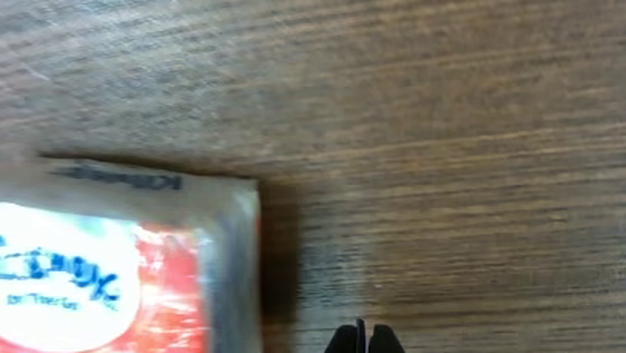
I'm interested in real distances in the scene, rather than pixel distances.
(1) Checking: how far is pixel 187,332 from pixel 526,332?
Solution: About 6.4 centimeters
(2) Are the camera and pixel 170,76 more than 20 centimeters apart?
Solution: No
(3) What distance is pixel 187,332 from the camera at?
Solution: About 8.5 centimeters
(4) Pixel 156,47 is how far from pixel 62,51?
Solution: About 2.0 centimeters
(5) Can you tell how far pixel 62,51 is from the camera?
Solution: About 10.1 centimeters
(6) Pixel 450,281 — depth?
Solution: About 9.6 centimeters
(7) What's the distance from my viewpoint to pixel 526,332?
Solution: About 9.6 centimeters
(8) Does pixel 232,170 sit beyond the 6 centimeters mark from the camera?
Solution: Yes
